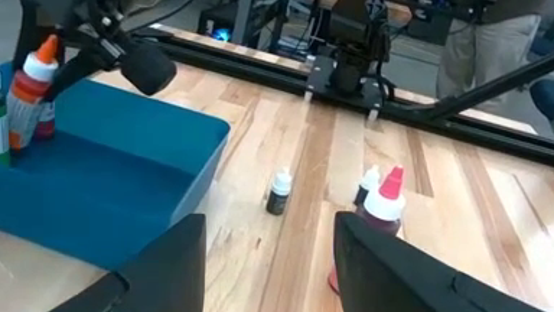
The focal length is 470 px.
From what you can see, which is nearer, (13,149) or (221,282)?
(221,282)

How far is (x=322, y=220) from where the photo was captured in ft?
1.63

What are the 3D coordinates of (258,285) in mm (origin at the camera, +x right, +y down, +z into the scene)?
(-16, 108, 390)

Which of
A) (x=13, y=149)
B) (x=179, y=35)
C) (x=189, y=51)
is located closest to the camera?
(x=13, y=149)

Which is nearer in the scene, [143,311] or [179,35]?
[143,311]

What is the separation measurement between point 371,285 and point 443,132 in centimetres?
75.3

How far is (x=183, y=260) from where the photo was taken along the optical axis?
0.08m

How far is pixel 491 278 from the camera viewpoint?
18.92 inches

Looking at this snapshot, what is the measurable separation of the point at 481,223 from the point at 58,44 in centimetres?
49.6

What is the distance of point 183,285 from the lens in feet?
0.26

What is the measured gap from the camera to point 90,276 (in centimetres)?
34.9

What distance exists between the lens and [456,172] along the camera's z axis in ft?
2.23

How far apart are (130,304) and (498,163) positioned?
0.77 m

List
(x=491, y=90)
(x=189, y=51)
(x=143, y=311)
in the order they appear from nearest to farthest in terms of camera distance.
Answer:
(x=143, y=311) → (x=491, y=90) → (x=189, y=51)

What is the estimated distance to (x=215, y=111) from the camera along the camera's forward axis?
2.185ft

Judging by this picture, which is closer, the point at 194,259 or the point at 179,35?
the point at 194,259

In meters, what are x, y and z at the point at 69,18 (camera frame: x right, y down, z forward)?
(-0.154, -0.102, 0.332)

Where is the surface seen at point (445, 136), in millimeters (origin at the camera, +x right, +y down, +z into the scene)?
(272, -32, 794)

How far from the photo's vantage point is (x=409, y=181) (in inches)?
24.42

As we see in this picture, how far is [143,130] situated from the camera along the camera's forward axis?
49.5 cm

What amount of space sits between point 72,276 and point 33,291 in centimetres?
2.9

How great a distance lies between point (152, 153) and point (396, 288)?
1.496 ft

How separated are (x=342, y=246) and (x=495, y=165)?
712 mm
